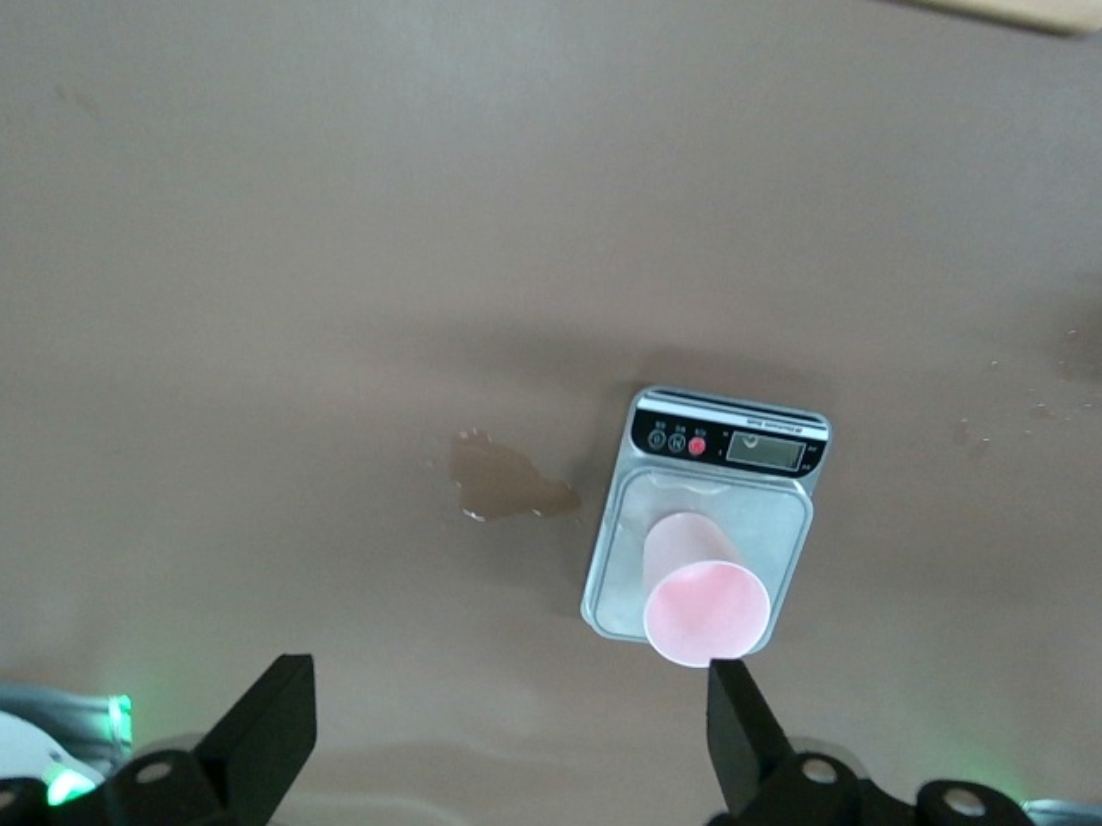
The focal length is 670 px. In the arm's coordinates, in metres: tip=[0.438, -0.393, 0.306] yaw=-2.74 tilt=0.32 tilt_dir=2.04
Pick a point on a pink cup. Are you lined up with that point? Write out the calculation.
Pink cup: pixel (706, 611)
Going straight down, the gripper lands at: (529, 327)
Error right in the picture ≈ 0.104 m
Error up in the picture ≈ -0.147 m
Picture right, in the arm's axes = (cos(yaw), sin(yaw)) = (cos(-2.74), sin(-2.74)) = (-0.920, -0.391)
Picture up, in the arm's axes = (-sin(yaw), cos(yaw)) = (0.391, -0.920)
Move = error right · picture right + error up · picture up = 0.104 · (-0.920, -0.391) + (-0.147) · (0.391, -0.920) = (-0.153, 0.095) m
Target = tip + move = (0.438, -0.393) + (-0.153, 0.095) = (0.285, -0.298) m
Length of the move = √((-0.153)² + 0.095²) = 0.180 m
Lined up (within 0.02 m)? 0.180 ≥ 0.02, so no
